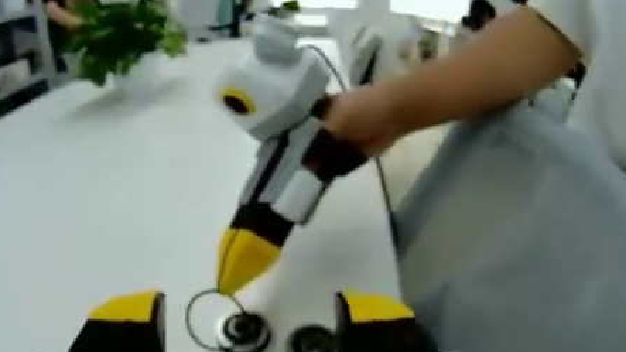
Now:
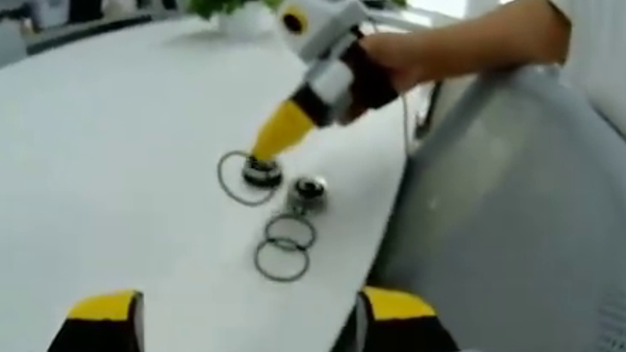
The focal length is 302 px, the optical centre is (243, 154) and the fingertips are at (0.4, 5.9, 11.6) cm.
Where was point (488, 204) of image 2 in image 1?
[495, 287]
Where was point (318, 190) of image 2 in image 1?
[326, 346]
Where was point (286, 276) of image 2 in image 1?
out of view
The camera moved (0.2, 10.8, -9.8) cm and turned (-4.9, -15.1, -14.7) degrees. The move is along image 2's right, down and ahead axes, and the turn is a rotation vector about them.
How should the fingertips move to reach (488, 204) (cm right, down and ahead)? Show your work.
Same point in image 1: (495, 287)
Lens distortion: too large to triangulate
Estimated depth ≈ 20.1 cm
Right of the camera ≈ 21.7 cm
Down from the camera ≈ 4.4 cm
Offset = (right, down, depth) - fingertips = (21.7, 4.4, 20.1) - (0.4, 5.9, 11.6) = (21.3, -1.5, 8.5) cm
If I closed now, would that point be between the fingertips? no
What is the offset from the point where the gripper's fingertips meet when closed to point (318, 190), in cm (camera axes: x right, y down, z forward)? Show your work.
Same point in image 1: (326, 346)
Lens distortion: too large to triangulate
Estimated depth ≈ 27.7 cm
Right of the camera = (x - centre x) * depth / focal length = (318 - 243) * 27.7 / 302 = 6.9 cm
Down from the camera = (y - centre y) * depth / focal length = (190 - 154) * 27.7 / 302 = 3.3 cm
Offset = (right, down, depth) - fingertips = (6.9, 3.3, 27.7) - (0.4, 5.9, 11.6) = (6.5, -2.6, 16.1) cm
If I closed now, would that point be between the fingertips? no
